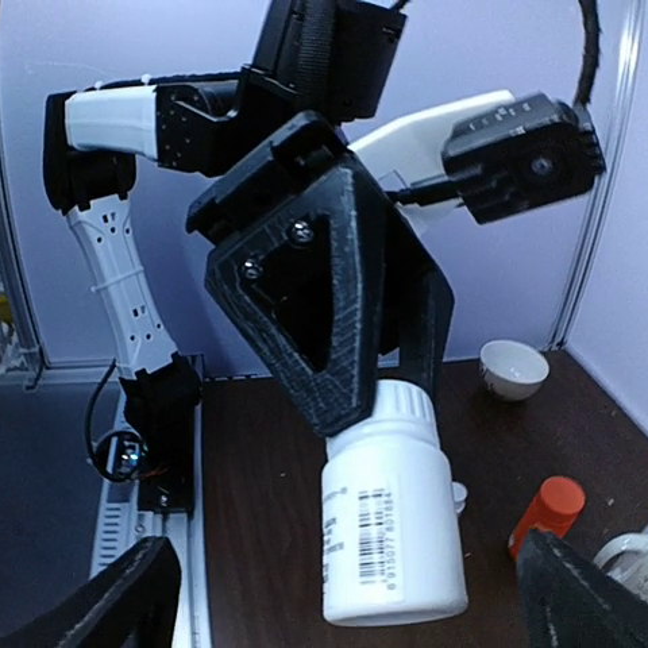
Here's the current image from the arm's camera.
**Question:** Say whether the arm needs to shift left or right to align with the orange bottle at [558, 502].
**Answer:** Right!

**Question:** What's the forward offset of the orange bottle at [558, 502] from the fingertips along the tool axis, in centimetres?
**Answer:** Looks like 23.5 cm.

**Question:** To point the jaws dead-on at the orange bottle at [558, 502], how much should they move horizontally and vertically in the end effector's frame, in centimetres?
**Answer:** The gripper should go 21.8 cm to the right and 24.5 cm down.

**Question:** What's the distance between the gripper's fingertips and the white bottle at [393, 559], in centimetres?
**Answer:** Approximately 1.4 cm.

